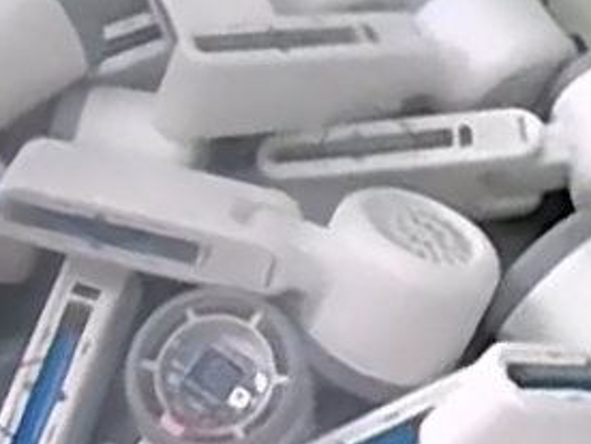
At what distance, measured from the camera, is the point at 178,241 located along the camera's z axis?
0.450 meters

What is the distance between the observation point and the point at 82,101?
0.494 meters

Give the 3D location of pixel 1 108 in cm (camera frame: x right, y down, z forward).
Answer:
(-11.0, -4.2, 49.6)

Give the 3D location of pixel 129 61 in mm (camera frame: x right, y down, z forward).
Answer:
(-66, -64, 528)

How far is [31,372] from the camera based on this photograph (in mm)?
446

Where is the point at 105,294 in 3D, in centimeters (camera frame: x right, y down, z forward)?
(-6.5, 2.5, 46.2)

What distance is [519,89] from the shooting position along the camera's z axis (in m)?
0.518

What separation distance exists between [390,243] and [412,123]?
75 mm

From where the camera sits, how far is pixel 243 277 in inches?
17.77

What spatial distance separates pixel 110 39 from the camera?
1.694 feet

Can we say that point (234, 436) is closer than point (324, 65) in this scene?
Yes

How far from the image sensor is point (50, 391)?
44.8 centimetres

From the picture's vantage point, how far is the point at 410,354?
17.53 inches

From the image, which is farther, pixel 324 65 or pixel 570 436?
pixel 324 65

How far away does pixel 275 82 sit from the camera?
19.19 inches

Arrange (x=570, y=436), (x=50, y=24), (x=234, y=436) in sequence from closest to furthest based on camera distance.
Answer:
(x=570, y=436)
(x=234, y=436)
(x=50, y=24)

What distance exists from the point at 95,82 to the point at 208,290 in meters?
0.109

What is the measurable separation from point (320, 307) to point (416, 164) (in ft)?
0.252

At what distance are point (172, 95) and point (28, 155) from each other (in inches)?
2.21

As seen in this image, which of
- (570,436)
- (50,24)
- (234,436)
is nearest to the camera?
(570,436)

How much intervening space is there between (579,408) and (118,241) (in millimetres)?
157

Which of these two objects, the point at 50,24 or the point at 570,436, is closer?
the point at 570,436

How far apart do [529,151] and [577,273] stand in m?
0.059
